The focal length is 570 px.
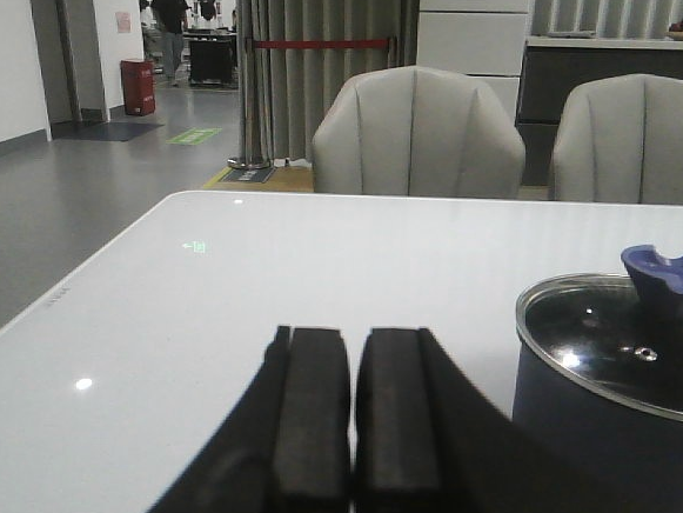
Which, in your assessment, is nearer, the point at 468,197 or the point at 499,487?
the point at 499,487

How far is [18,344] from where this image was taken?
19.75 inches

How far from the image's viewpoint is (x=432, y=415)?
91 mm

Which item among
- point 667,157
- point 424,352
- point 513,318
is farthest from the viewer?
point 667,157

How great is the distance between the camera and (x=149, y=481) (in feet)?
1.197

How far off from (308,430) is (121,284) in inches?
22.55

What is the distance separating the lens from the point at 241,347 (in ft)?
1.659

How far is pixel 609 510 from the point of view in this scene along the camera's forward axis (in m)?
0.067

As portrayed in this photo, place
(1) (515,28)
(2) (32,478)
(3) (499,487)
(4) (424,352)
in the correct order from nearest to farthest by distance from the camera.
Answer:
(3) (499,487) → (4) (424,352) → (2) (32,478) → (1) (515,28)

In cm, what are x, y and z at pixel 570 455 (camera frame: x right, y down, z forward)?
(12.8, 11.1, 32.6)

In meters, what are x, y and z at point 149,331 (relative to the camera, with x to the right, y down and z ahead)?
(-0.172, 0.067, 0.527)

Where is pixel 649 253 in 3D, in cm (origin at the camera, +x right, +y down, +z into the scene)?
(18.5, -0.2, 34.5)

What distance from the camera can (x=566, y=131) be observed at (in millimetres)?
1249

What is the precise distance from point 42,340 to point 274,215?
14.93 inches

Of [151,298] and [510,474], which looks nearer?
[510,474]

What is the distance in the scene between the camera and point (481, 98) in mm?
1314

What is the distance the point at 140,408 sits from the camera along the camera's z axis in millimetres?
429

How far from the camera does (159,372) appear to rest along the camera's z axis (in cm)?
47.0

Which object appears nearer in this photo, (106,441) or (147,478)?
(147,478)

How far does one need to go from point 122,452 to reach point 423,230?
500mm

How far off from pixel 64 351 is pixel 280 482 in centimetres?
47.6

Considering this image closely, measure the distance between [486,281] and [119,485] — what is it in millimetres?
416
